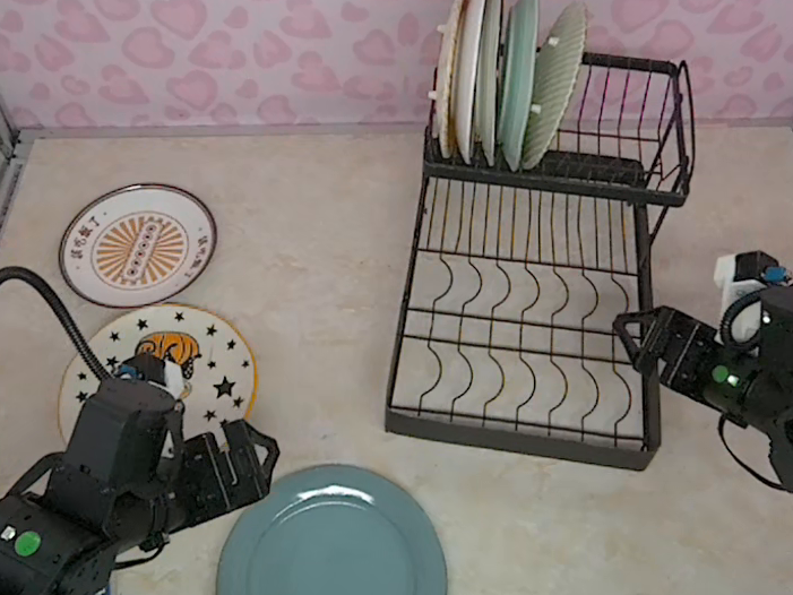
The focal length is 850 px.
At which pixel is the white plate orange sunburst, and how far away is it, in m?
(127, 244), 1.094 m
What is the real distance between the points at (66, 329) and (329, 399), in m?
0.360
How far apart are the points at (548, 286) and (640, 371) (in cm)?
28.1
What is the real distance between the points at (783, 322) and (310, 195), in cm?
64.2
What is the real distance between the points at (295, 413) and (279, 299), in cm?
15.6
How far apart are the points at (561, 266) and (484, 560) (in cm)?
36.8
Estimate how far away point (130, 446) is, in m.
0.584
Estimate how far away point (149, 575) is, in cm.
84.2
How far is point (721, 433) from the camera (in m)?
0.739
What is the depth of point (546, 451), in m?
0.899
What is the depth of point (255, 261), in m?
1.082
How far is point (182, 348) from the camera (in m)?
0.992
